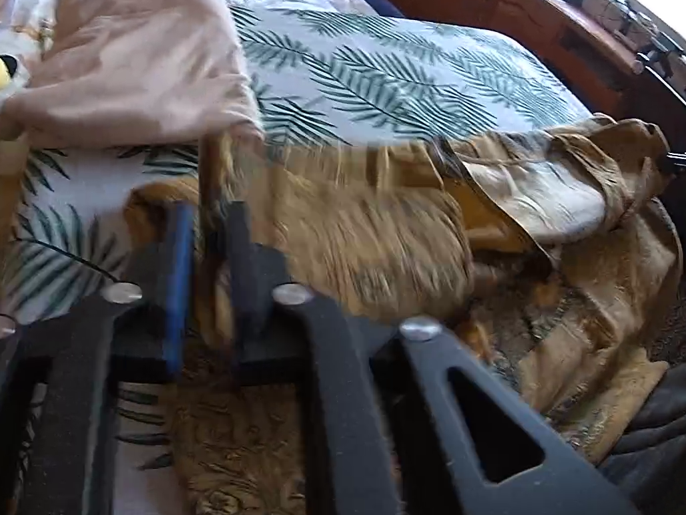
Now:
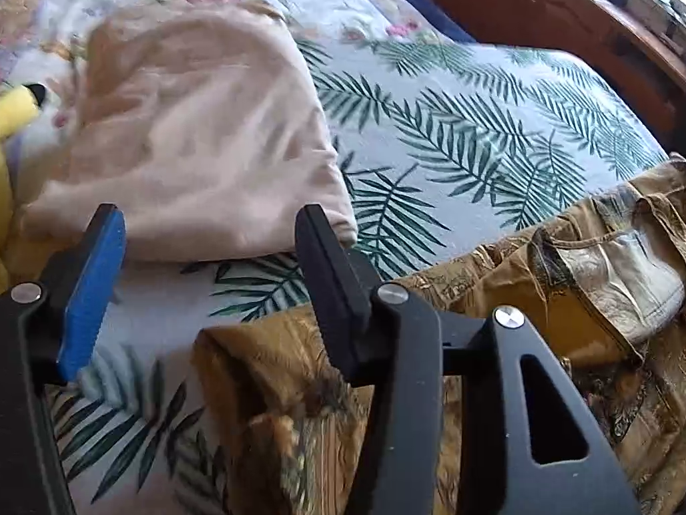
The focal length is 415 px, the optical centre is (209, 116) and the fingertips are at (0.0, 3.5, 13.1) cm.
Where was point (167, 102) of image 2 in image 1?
[115, 36]
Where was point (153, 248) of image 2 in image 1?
[94, 133]
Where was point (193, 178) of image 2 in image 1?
[130, 85]
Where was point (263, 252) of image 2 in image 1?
[181, 140]
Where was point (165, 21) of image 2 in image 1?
out of view
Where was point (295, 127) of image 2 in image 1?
[216, 58]
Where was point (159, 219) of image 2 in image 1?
[101, 110]
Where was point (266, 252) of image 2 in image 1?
[184, 140]
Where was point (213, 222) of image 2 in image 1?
[142, 114]
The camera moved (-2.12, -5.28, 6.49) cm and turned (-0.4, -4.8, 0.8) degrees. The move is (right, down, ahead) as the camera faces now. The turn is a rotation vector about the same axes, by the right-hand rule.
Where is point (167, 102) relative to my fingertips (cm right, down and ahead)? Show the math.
In image 1: (115, 36)
Lens distortion: small
With the camera's turn undone = (115, 36) rotated by (0.4, 4.8, -0.8) degrees = (150, 35)
Shift in y = 35 - 102 = -67 px
Pixels from centre = 35 - 116 = -81 px
Depth = (focal length × move down - pixels from centre × move ahead) / shift = (415 × (-5.28) - (-81) × 6.49) / (-67) = (-2191.2 - (-525.69)) / (-67) = -1665.51 / (-67) = 24.9 cm
Right of the camera = (x - centre x) × depth / focal length = (167 - 209) × 24.9 / 415 = -2.5 cm
Down from the camera = (y - centre y) × depth / focal length = (102 - 116) × 24.9 / 415 = -0.8 cm
Offset = (right, down, depth) - fingertips = (-2.5, -0.8, 24.9) - (0.0, 3.5, 13.1) = (-2.5, -4.3, 11.8) cm
If I closed now, would that point be between the fingertips? no
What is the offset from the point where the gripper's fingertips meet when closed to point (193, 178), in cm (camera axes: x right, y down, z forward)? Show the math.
In image 1: (130, 85)
Lens distortion: small
With the camera's turn undone = (130, 85) rotated by (0.4, 4.8, -0.8) degrees = (165, 83)
Shift in y = 83 - 178 = -95 px
Pixels from centre = 83 - 116 = -33 px
Depth = (focal length × move down - pixels from centre × move ahead) / shift = (415 × (-5.28) - (-33) × 6.49) / (-95) = (-2191.2 - (-214.17)) / (-95) = -1977.03 / (-95) = 20.8 cm
Right of the camera = (x - centre x) × depth / focal length = (193 - 209) × 20.8 / 415 = -0.8 cm
Down from the camera = (y - centre y) × depth / focal length = (178 - 116) × 20.8 / 415 = 3.1 cm
Offset = (right, down, depth) - fingertips = (-0.8, 3.1, 20.8) - (0.0, 3.5, 13.1) = (-0.8, -0.4, 7.7) cm
If I closed now, would that point be between the fingertips? no
